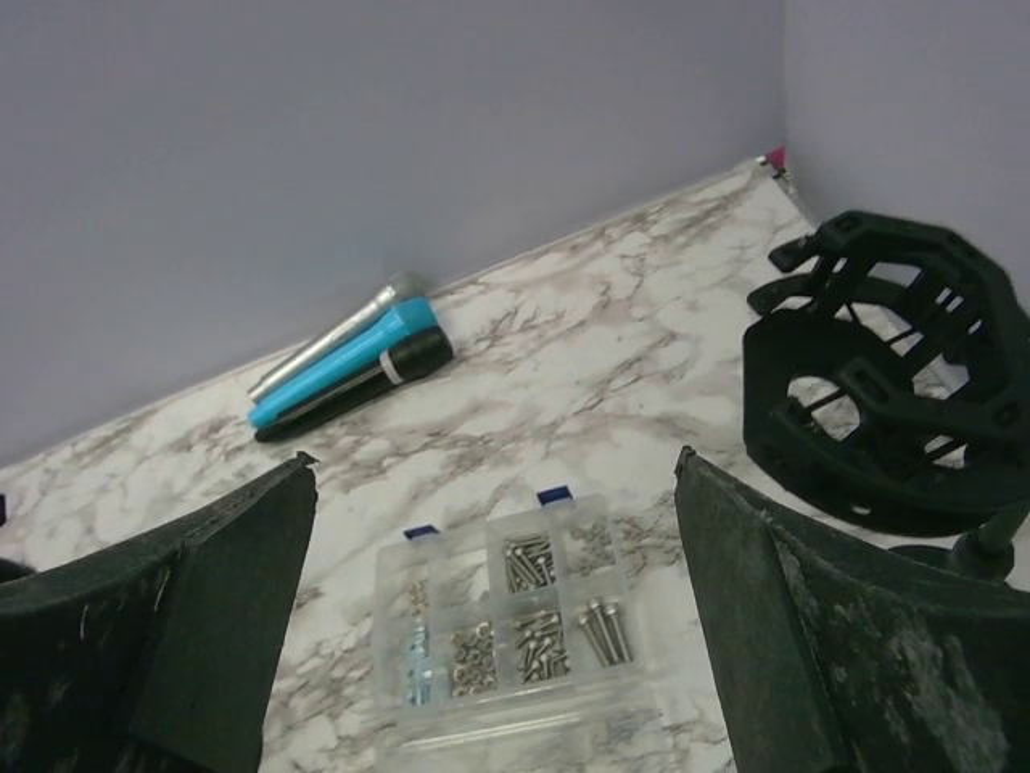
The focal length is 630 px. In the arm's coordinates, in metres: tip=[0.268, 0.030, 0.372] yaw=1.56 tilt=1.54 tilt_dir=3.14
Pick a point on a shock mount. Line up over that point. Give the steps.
Shock mount: at (877, 395)
Spot straight below the gripper: (682, 737)
Offset right in the picture ≈ 0.096 m
Offset up in the picture ≈ 0.024 m
Picture right, in the arm's axes = (cos(yaw), sin(yaw)) = (cos(1.56), sin(1.56)) = (0.011, 1.000)
Picture up, in the arm's axes = (-sin(yaw), cos(yaw)) = (-1.000, 0.011)
Move = offset right × picture right + offset up × picture up = 0.096 × (0.011, 1.000) + 0.024 × (-1.000, 0.011) = (-0.023, 0.096) m
Target = tip + move = (0.268, 0.030) + (-0.023, 0.096) = (0.245, 0.126) m
Length of the move = √((-0.023)² + 0.096²) = 0.099 m
Lined up already (within 0.02 m)? 0.099 ≥ 0.02, so no
